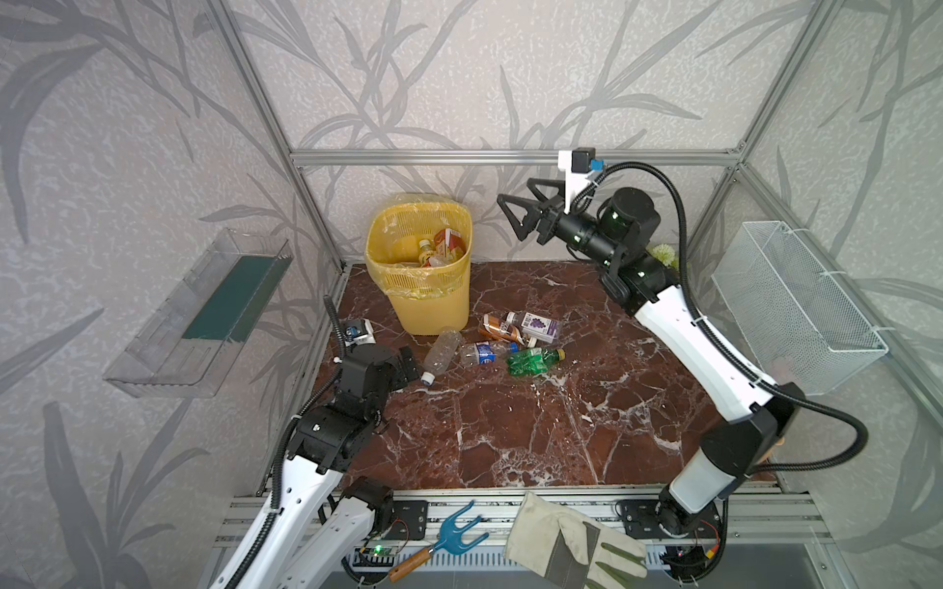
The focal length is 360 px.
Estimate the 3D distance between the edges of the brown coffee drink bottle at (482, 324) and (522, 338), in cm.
11.5
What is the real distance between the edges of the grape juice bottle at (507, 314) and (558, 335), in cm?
15.3
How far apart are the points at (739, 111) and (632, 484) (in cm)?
92.2
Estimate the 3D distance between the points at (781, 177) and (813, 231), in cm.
16.3
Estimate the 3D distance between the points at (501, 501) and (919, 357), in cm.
78.1
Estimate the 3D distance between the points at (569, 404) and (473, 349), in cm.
29.0
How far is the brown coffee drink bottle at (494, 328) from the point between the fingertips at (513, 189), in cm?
47.9
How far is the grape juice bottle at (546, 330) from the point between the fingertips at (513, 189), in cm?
50.7
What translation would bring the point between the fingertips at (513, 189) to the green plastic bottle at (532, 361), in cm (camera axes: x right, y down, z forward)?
6.7, 35.6, 35.9
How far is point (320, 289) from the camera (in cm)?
117.4
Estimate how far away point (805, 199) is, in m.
0.79
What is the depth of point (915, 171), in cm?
58.8
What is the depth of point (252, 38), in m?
0.76
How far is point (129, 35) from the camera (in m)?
0.56
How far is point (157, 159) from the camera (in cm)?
60.7
